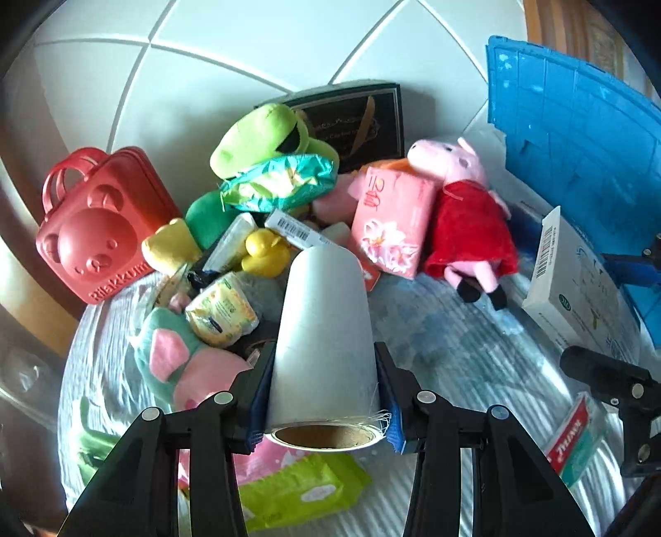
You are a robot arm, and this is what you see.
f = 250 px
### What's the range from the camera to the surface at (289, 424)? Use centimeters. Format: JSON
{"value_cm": 7.4}

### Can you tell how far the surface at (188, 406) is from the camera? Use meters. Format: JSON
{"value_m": 0.183}

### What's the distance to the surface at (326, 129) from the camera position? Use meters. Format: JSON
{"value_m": 0.410}

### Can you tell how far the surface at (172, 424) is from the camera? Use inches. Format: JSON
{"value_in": 2.4}

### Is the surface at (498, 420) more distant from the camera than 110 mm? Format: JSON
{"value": false}

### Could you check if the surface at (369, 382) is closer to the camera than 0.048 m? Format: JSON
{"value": false}

